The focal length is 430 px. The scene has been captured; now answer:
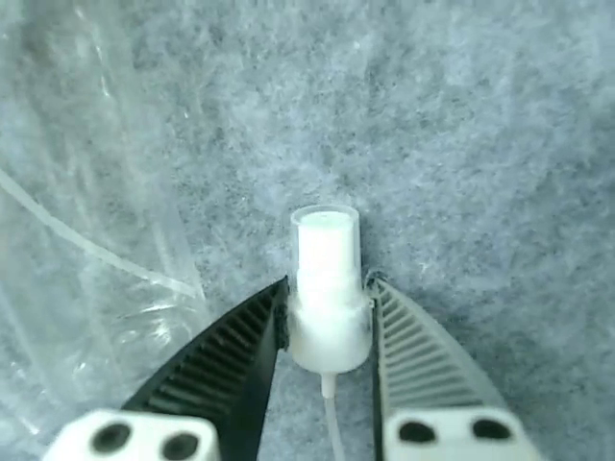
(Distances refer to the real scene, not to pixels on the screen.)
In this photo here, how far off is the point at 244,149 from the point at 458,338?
3.40 inches

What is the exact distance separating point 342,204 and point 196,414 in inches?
2.50

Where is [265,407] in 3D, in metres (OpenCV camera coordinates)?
(-0.010, 0.044, 0.108)

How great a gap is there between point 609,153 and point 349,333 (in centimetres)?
8.1

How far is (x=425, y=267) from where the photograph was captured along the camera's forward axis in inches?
4.94

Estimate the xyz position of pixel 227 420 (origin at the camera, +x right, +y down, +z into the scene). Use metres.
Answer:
(-0.015, 0.035, 0.081)

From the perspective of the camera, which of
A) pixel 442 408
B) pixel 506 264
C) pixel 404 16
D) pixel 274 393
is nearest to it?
pixel 442 408

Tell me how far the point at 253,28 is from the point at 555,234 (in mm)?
96

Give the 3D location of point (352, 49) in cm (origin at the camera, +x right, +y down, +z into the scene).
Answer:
(1.1, -4.3, 10.4)

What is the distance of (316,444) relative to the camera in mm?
154

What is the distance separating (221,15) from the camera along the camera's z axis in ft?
0.34

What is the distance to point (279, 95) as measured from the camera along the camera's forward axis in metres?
0.11

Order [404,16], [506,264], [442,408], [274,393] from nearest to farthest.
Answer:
[442,408] < [404,16] < [506,264] < [274,393]

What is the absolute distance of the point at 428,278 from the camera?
127mm

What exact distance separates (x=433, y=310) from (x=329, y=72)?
0.247 feet

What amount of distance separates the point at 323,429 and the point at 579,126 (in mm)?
122

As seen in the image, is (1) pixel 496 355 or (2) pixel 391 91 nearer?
(2) pixel 391 91

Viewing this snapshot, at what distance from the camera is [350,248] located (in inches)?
4.42

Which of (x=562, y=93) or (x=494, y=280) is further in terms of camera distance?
(x=494, y=280)

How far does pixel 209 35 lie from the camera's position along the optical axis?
105mm

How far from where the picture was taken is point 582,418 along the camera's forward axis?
0.14 metres

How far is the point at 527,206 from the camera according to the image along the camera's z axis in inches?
4.60

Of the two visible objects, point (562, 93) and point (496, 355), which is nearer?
point (562, 93)
